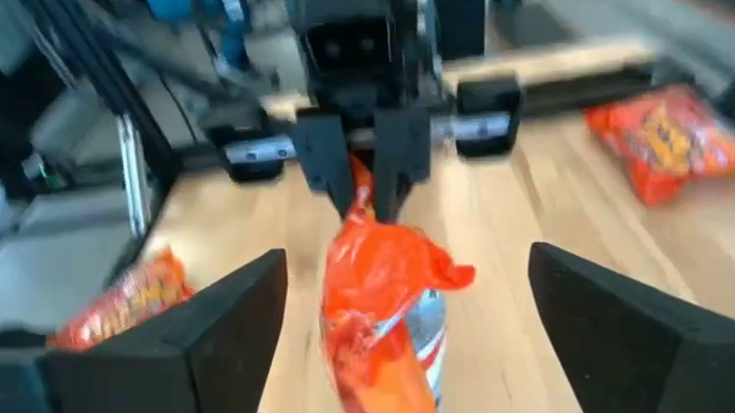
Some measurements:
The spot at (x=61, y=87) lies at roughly 2741 mm from the camera.
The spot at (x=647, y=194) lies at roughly 392 mm from the camera.
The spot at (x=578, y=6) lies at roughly 2686 mm from the camera.
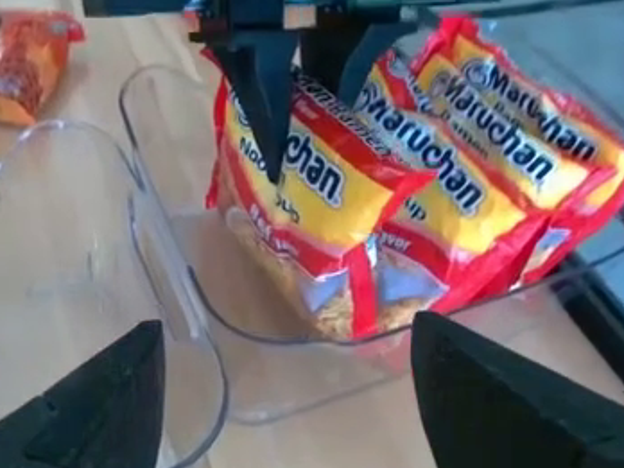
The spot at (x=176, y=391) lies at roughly 293 mm from the camera.
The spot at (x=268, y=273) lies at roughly 352 mm from the camera.
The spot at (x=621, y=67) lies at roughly 2291 mm from the camera.
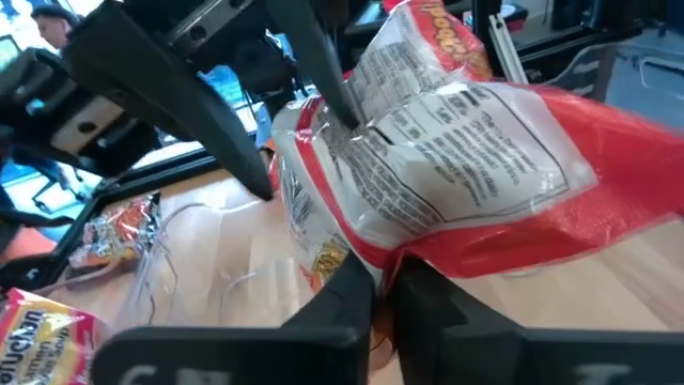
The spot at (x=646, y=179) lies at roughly 82 mm from the camera.
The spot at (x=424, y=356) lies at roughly 66 mm from the camera.
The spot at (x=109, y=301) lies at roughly 429 mm from the camera.
